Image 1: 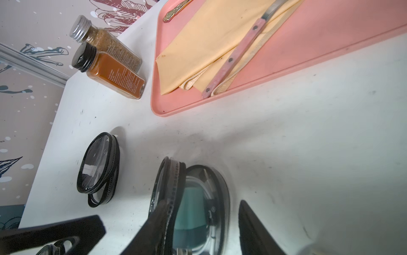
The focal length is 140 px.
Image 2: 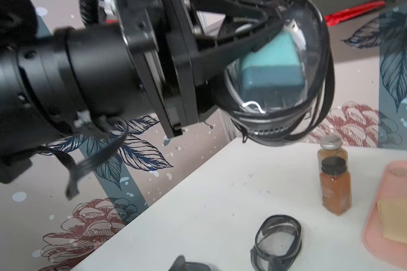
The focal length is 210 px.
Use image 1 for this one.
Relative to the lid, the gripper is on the right.
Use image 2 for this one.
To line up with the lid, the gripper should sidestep right.
